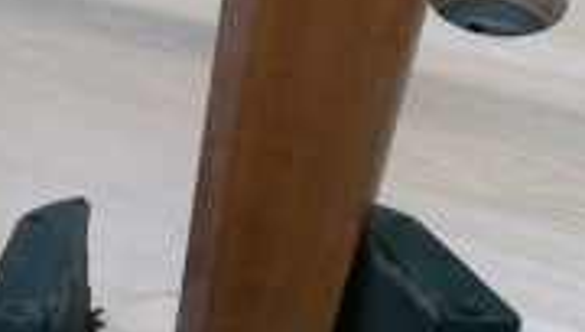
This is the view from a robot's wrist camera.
distance from camera to the point at x=336, y=161: 75 mm.
farther one between the point at x=544, y=60 and the point at x=378, y=258: The point at x=544, y=60.
less depth (the point at x=398, y=288 vs the point at x=505, y=34): The point at x=398, y=288.
the point at x=323, y=206 z distance from camera: 77 mm.
camera range to the point at x=310, y=96: 73 mm.
distance between the point at x=336, y=161 and the point at x=398, y=288: 16 mm.
